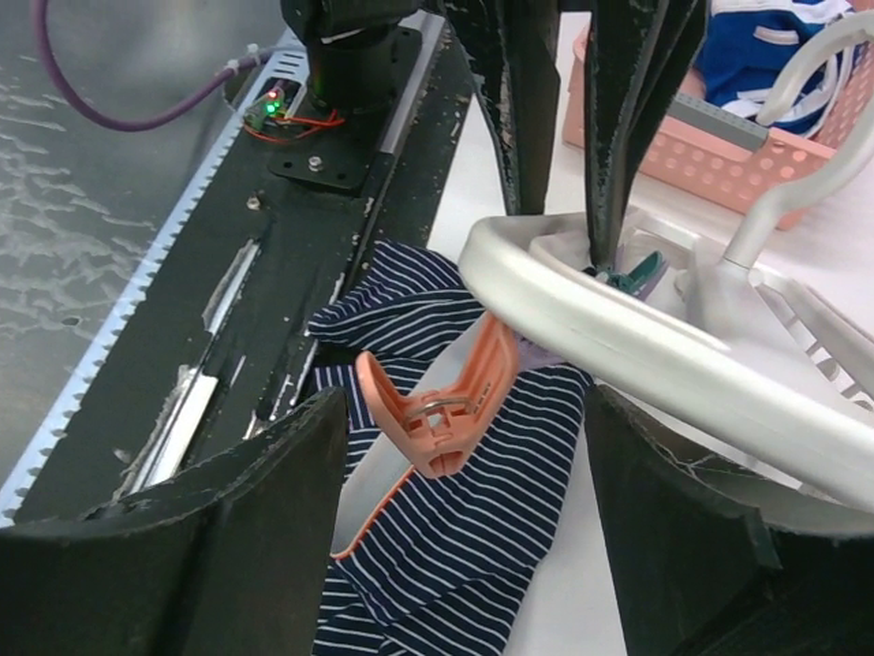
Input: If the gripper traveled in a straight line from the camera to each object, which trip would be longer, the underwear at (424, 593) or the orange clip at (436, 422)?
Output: the underwear
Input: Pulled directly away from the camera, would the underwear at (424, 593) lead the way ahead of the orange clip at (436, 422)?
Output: yes
